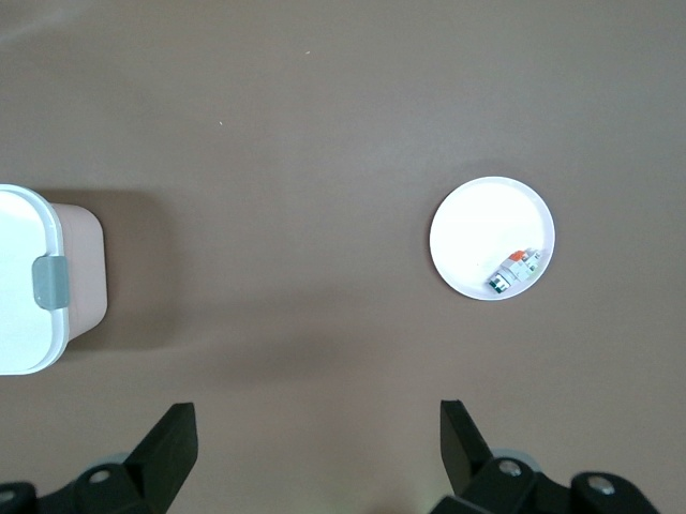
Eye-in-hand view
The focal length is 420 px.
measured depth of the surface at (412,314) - 25.5 inches
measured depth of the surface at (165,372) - 26.5 inches
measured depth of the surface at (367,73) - 24.1 inches
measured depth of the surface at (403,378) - 26.0 inches
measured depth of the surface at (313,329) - 25.8 inches
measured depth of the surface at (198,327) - 26.1 inches
